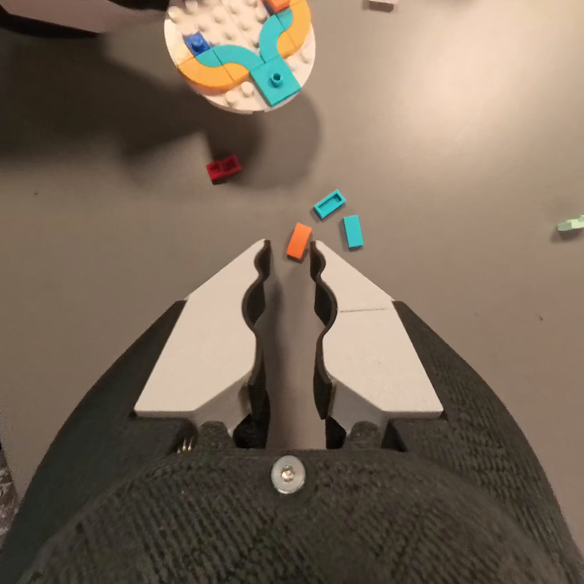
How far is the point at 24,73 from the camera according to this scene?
0.149 m

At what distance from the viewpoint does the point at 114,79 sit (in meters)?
0.151

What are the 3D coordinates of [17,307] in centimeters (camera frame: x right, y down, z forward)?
(-14.0, 0.6, 15.1)

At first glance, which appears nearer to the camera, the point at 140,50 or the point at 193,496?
the point at 193,496

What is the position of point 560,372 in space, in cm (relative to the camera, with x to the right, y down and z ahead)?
(14.2, 4.1, 16.0)

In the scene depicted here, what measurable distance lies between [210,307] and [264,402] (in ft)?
0.263

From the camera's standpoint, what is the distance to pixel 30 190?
0.150 meters

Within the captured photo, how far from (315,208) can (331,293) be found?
2.76 inches

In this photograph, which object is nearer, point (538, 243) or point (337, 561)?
point (337, 561)

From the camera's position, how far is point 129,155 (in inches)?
5.98

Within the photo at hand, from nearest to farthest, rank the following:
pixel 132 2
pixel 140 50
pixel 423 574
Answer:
pixel 423 574 → pixel 132 2 → pixel 140 50

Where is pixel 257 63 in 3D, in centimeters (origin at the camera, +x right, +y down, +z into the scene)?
(-1.4, -9.7, 11.7)

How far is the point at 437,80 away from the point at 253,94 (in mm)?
110

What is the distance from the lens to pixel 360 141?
156 mm

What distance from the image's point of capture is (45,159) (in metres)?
0.150

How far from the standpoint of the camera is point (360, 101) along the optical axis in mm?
156

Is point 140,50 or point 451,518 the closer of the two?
point 451,518

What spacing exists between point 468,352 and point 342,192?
0.354ft

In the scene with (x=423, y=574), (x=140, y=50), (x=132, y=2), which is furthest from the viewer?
(x=140, y=50)

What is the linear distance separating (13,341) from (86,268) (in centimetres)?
5.0

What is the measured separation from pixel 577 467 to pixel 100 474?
0.217 m

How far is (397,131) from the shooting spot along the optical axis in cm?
15.7

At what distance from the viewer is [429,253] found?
158 mm
